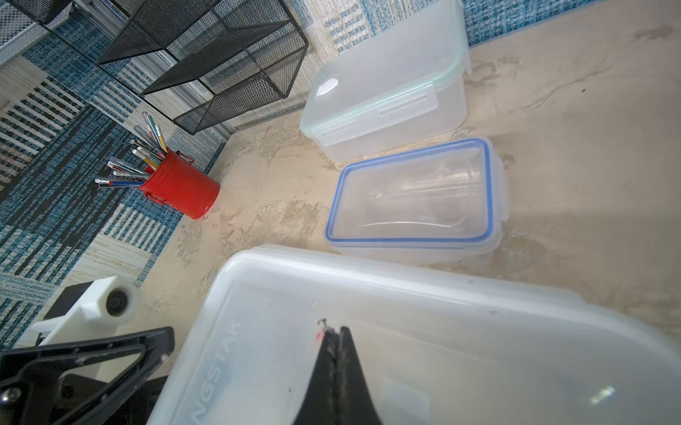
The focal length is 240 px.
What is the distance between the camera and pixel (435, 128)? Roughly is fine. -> about 27 centimetres
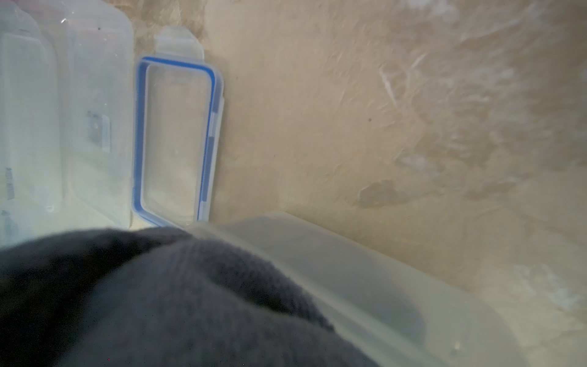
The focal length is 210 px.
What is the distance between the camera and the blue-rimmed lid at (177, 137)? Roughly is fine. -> about 18 centimetres
